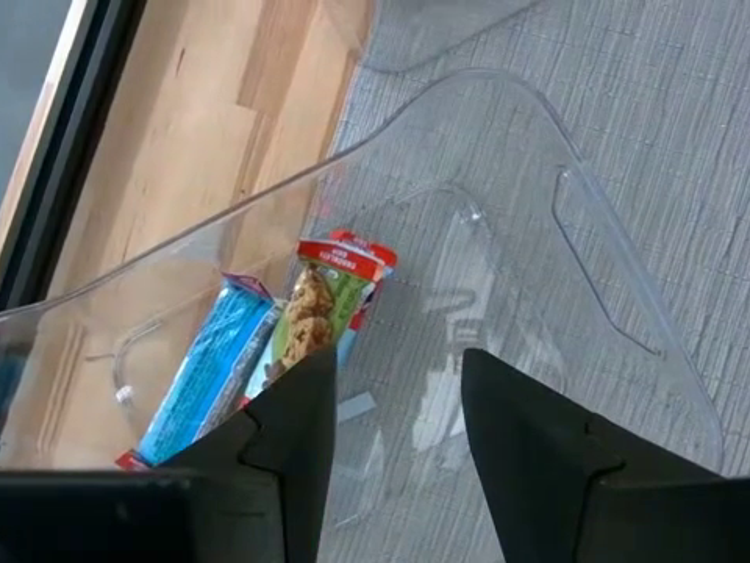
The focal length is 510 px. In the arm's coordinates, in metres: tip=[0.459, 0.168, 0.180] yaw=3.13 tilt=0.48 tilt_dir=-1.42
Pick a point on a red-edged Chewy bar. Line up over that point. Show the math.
Red-edged Chewy bar: at (322, 302)
Going straight down, the gripper lands at: (407, 359)
Gap right in the image ~ -0.040 m
Gap up in the image ~ 0.028 m
Image right, in the arm's axes = (cos(yaw), sin(yaw)) = (cos(3.13), sin(3.13)) = (-1.000, 0.012)
Image up, in the arm's axes = (-sin(yaw), cos(yaw)) = (-0.012, -1.000)
Move = gap right * image right + gap up * image up = -0.040 * (-1.000, 0.012) + 0.028 * (-0.012, -1.000) = (0.040, -0.028) m
Target = tip + move = (0.459, 0.168) + (0.040, -0.028) = (0.499, 0.140) m
Length of the move = sqrt(0.040**2 + (-0.028)**2) = 0.049 m
Lined up already (within 0.02 m)? 0.049 >= 0.02, so no
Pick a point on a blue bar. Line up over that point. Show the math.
Blue bar: at (205, 368)
Going straight down, the gripper lands at: (407, 359)
Gap right in the image ~ -0.101 m
Gap up in the image ~ -0.004 m
Image right, in the arm's axes = (cos(yaw), sin(yaw)) = (cos(3.13), sin(3.13)) = (-1.000, 0.012)
Image up, in the arm's axes = (-sin(yaw), cos(yaw)) = (-0.012, -1.000)
Move = gap right * image right + gap up * image up = -0.101 * (-1.000, 0.012) + (-0.004) * (-0.012, -1.000) = (0.101, 0.003) m
Target = tip + move = (0.459, 0.168) + (0.101, 0.003) = (0.560, 0.171) m
Length of the move = sqrt(0.101**2 + 0.003**2) = 0.101 m
Lined up already (within 0.02 m)? 0.101 >= 0.02, so no
